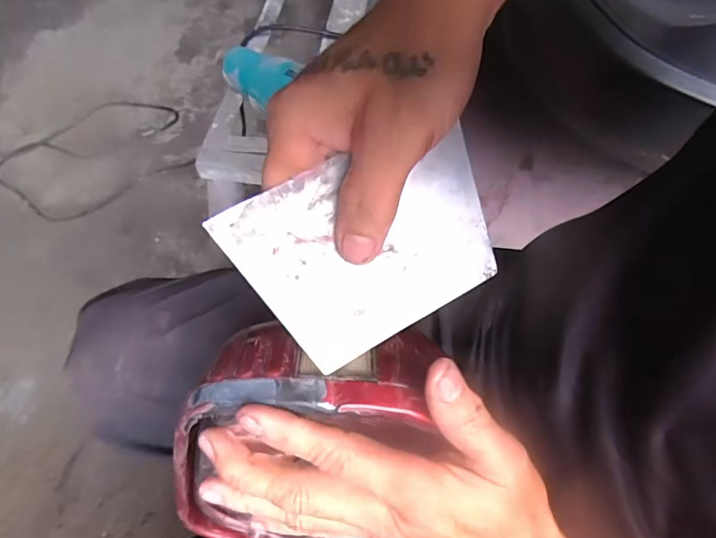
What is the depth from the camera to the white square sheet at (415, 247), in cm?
21.9
